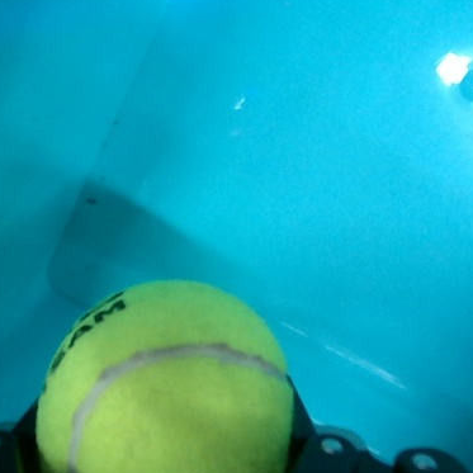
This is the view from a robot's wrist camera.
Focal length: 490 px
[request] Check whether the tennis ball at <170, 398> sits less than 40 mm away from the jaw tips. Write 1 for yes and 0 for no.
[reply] 0
